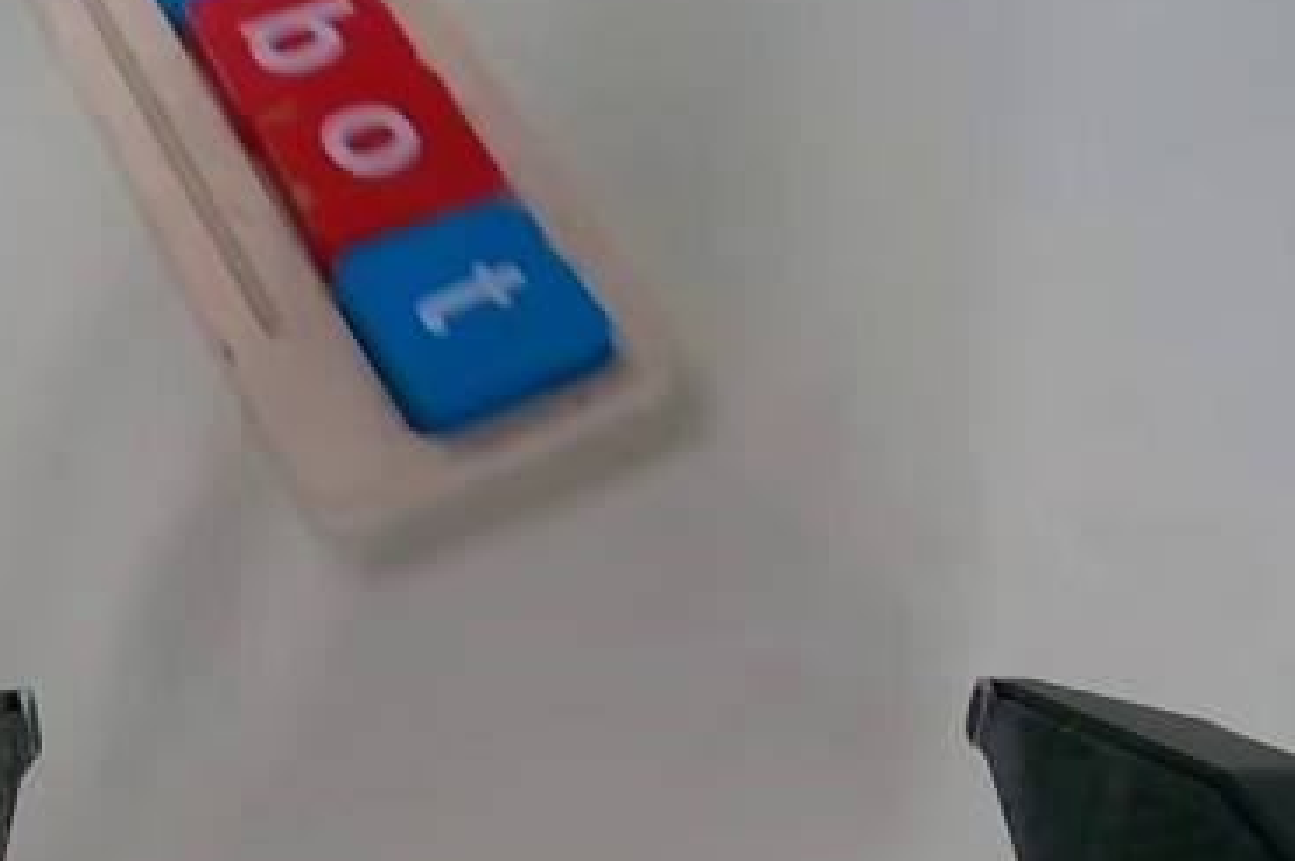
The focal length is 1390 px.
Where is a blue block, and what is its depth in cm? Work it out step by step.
Location: (470, 313)
Opposite edges: (369, 355), (568, 269)
Size in the image = sqrt((568 - 369)**2 + (355 - 269)**2) = 217 px
True size ~ 3.5 cm
Distance from the camera = focal length * true size / size in the image = 1390 * 3.5 / 217 = 22.4 cm
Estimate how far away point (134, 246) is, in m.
0.241
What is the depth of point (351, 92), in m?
0.243
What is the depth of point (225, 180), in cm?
24.7
